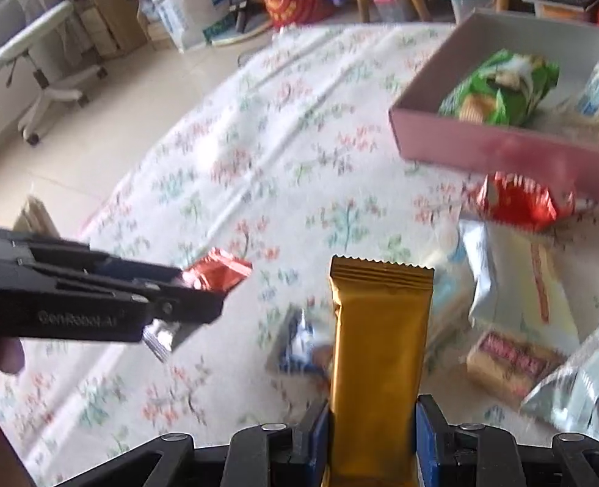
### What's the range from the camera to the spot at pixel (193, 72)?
Around 1.63 metres.

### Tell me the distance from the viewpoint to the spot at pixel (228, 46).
Around 1.67 metres.

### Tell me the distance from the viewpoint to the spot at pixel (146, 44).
Around 2.25 metres.

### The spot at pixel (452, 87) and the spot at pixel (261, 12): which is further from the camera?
The spot at pixel (261, 12).

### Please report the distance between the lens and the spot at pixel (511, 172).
Around 0.28 metres.

